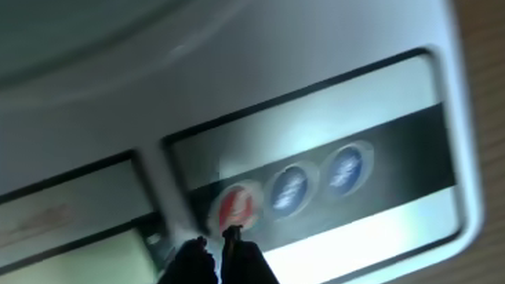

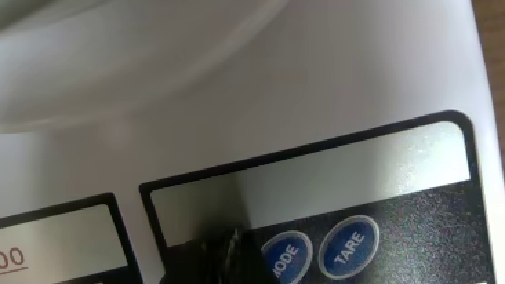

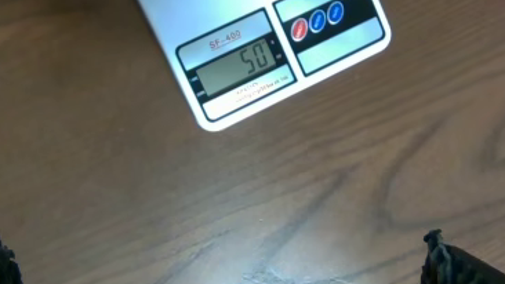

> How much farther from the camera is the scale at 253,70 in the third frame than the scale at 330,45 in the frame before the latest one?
21.2 centimetres
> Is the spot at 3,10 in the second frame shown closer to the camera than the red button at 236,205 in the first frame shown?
yes
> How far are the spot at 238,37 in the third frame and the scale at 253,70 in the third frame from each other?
approx. 2.4 centimetres
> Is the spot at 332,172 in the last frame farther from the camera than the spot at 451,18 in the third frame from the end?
yes
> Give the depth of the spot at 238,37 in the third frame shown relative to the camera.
approx. 29.6 centimetres
